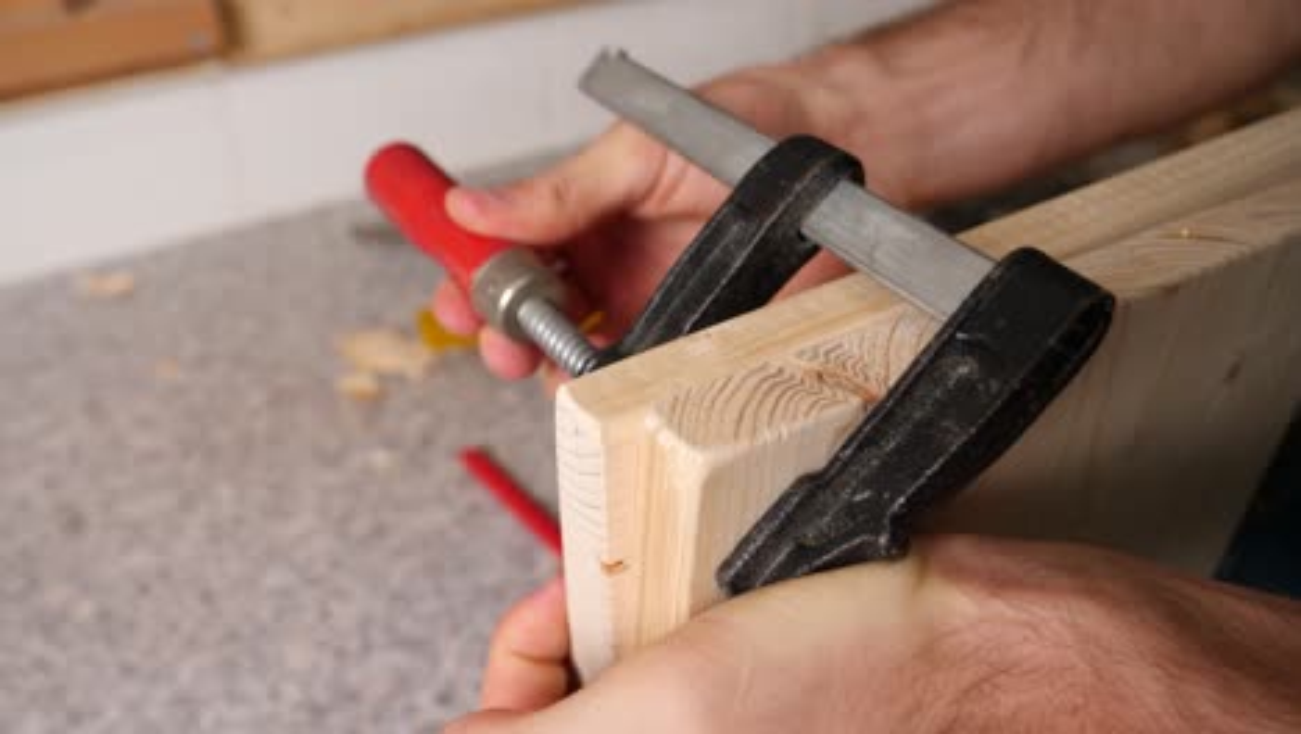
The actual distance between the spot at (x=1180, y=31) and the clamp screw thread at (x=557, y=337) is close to 10.6 inches.
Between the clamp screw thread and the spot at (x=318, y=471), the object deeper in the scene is the spot at (x=318, y=471).
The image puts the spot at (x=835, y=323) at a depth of 13.9 inches.
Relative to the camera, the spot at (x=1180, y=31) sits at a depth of 22.4 inches.
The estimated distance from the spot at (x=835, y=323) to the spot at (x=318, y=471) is 13.2 inches.
